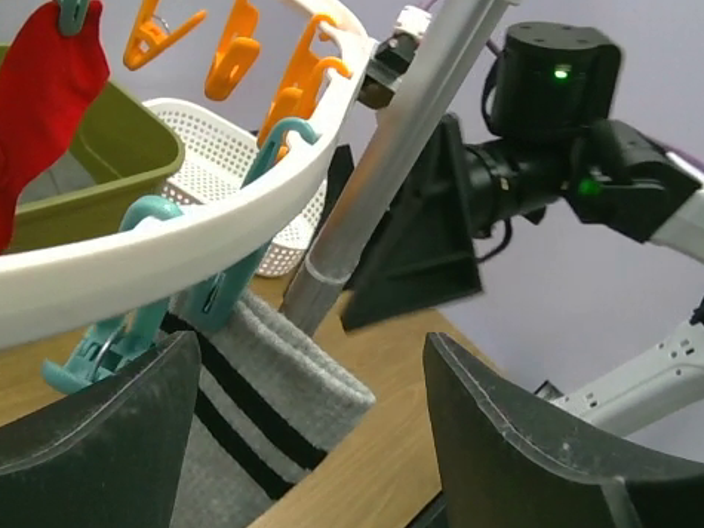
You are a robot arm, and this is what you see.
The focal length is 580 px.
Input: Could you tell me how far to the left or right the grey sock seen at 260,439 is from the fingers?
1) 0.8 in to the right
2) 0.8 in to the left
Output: 2) 0.8 in to the left
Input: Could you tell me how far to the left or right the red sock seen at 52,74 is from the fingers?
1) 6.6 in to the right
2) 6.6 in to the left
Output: 2) 6.6 in to the left
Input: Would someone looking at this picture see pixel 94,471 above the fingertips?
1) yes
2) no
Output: 2) no
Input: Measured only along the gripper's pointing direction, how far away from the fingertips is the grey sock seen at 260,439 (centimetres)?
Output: 0.7 cm
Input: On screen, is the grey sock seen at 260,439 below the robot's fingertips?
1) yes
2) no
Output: 1) yes
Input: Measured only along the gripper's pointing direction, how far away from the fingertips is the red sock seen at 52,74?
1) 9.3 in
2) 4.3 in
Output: 1) 9.3 in
